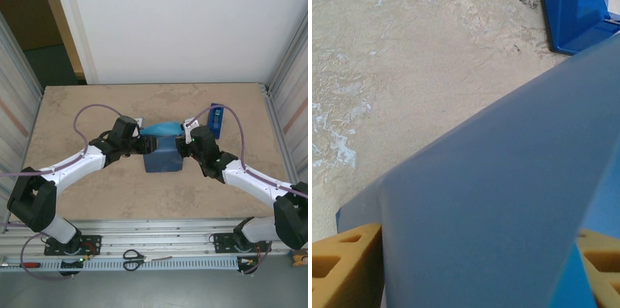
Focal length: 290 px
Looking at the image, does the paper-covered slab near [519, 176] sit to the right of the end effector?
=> Yes
